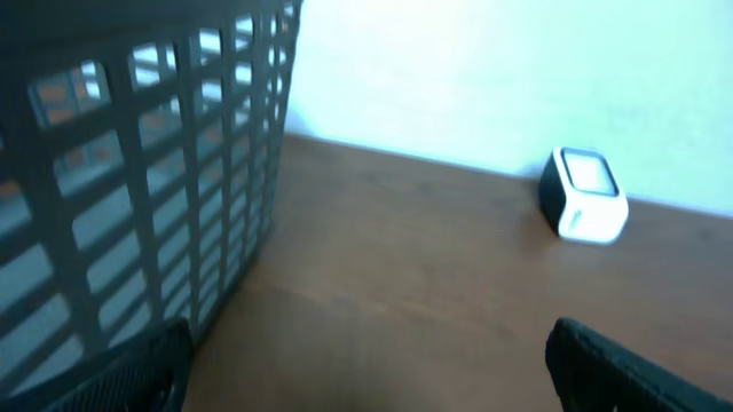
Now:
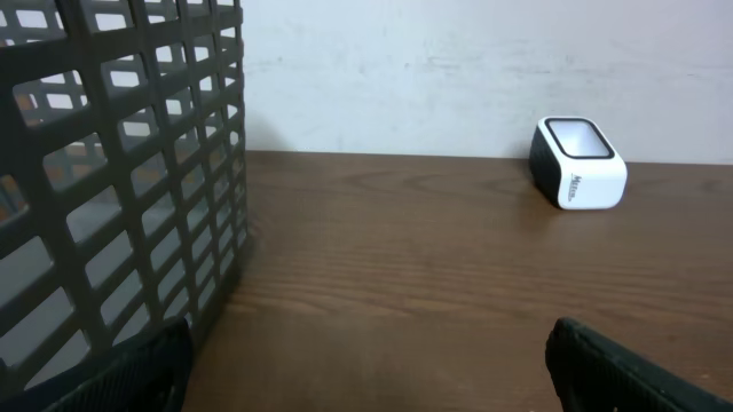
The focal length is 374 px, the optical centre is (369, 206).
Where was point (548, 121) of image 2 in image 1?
[563, 151]
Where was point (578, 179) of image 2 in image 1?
[581, 212]
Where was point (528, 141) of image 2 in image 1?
[541, 165]
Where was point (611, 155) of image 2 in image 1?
[616, 193]
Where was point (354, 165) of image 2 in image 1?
[372, 161]
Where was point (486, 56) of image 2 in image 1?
[515, 78]
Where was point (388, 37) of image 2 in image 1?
[425, 45]
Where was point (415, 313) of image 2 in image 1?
[411, 314]
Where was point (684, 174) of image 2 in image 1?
[684, 220]
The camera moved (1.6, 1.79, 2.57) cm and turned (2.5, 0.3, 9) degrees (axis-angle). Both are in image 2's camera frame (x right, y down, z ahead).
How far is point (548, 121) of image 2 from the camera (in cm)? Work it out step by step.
Match in image 1: (563, 151)
Lens distortion: small
With the camera's turn undone = (563, 151) rotated by (-2.5, -0.3, -9) degrees = (550, 138)
Shift in y = 138 − 121 = 17 px
Pixels from centre = 138 − 206 = -68 px
Depth = (focal length × move down − pixels from centre × move ahead) / shift = (374 × 1.79 − (-68) × 2.57) / 17 = (669.46 − (-174.76)) / 17 = 844.22 / 17 = 49.7 cm
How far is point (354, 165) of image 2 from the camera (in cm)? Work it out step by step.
Match in image 1: (372, 161)
Lens distortion: small
With the camera's turn undone = (372, 161) rotated by (-2.5, -0.3, -9) degrees = (364, 178)
Shift in y = 178 − 165 = 13 px
Pixels from centre = 178 − 206 = -28 px
Depth = (focal length × move down − pixels from centre × move ahead) / shift = (374 × 1.79 − (-28) × 2.57) / 13 = (669.46 − (-71.96)) / 13 = 741.42 / 13 = 57.0 cm
